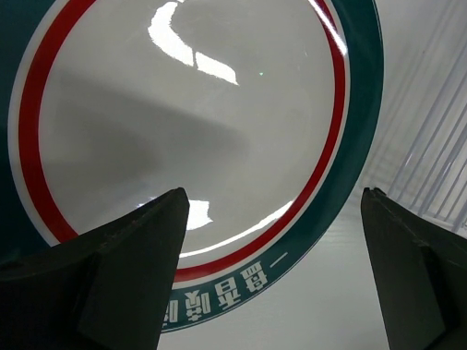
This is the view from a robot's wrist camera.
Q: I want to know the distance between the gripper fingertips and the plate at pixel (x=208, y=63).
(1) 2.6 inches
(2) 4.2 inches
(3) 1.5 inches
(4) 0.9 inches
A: 1
